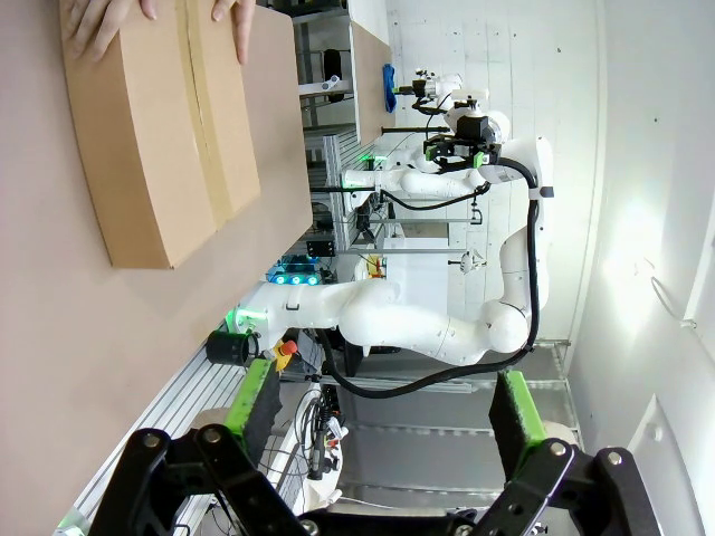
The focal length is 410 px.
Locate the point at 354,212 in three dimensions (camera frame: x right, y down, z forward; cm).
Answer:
(-1.4, -32.6, 213.0)

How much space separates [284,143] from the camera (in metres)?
0.937

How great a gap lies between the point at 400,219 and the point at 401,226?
0.292ft

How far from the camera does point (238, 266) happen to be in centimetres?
76.6

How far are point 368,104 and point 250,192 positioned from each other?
4.830ft

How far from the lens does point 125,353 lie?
1.539ft

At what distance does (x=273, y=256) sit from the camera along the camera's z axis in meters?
0.912

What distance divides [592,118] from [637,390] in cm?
223.3

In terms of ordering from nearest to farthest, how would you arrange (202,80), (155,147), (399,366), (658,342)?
(155,147) → (202,80) → (658,342) → (399,366)

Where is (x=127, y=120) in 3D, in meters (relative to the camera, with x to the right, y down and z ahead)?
(-0.231, -0.155, 0.342)

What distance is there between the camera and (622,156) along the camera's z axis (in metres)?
2.641

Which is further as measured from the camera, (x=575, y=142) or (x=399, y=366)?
(x=399, y=366)

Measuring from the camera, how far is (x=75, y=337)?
0.386 m

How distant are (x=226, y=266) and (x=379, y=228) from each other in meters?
1.848

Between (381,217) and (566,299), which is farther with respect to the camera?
(566,299)

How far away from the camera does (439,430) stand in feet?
11.035

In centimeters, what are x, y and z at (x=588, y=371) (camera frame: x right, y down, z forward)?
(220.0, 92.5, 335.6)

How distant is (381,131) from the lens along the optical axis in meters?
2.170

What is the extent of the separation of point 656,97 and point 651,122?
0.607 ft

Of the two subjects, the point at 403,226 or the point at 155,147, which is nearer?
the point at 155,147

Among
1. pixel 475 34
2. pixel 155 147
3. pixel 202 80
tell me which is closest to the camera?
pixel 155 147

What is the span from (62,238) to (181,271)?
0.235 m

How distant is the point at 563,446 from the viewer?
0.298ft
